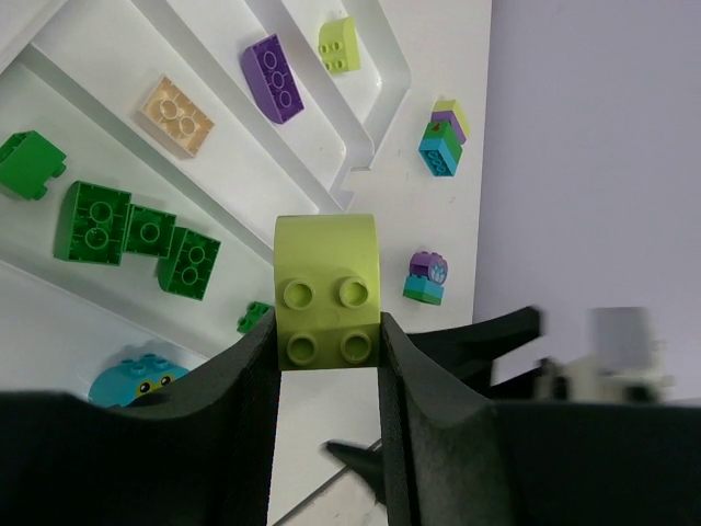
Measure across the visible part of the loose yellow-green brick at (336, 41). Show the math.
True size ~ 4.8 cm
Opposite edges: (334, 20), (341, 72)
Size in pixels = sqrt((341 - 334)**2 + (72 - 20)**2) = 52 px
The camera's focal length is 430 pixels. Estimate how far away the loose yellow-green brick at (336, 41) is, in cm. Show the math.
Distance from the camera = focal length * true size / size in pixels = 430 * 4.8 / 52 = 39.7 cm
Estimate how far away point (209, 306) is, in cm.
35.6
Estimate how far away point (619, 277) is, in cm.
71.6
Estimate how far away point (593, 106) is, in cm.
69.3
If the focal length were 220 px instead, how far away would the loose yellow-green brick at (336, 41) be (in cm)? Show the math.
Distance from the camera = focal length * true size / size in pixels = 220 * 4.8 / 52 = 20.3 cm
